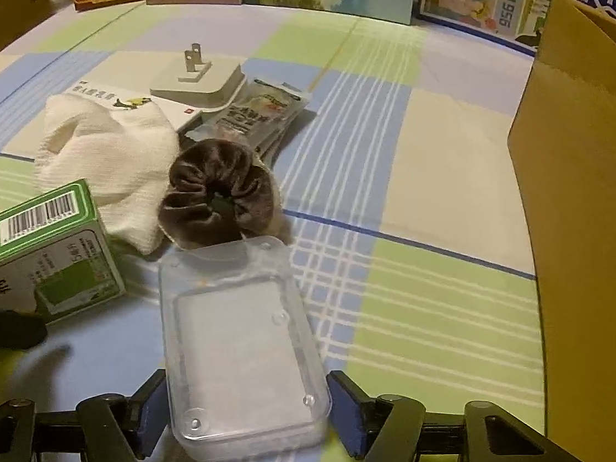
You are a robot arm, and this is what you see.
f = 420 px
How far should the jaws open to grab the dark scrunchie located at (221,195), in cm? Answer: 5.2 cm, roughly.
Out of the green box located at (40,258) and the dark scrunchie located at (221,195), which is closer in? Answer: Closer: the green box
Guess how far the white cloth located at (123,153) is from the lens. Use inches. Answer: Close to 7.8 in.
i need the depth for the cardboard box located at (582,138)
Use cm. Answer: Approximately 14.1 cm.
